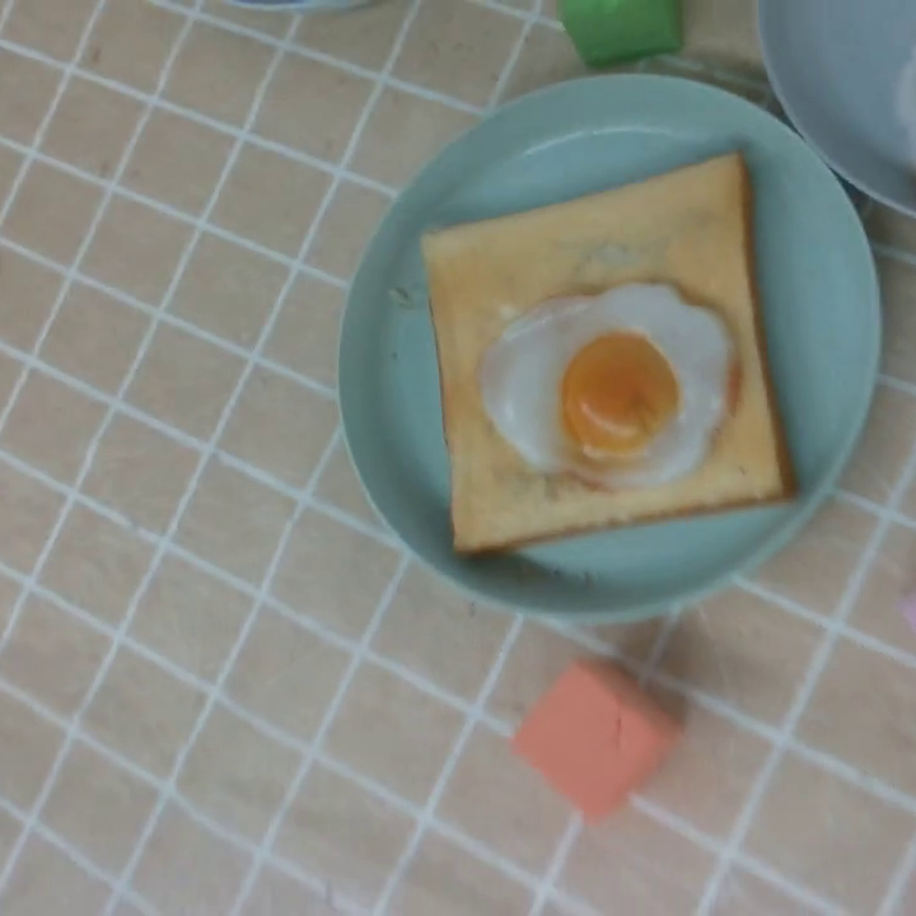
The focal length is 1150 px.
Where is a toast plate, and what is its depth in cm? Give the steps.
Position in the image: (590, 135)
Opposite edges: (609, 76), (609, 620)
Size in pixels = 620 - 76 = 544 px
Actual size ≈ 18.3 cm
Distance = focal length × actual size / size in pixels = 1150 × 18.3 / 544 = 38.7 cm
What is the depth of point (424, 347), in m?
0.419
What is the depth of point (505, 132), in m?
0.408
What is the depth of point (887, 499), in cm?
36.2
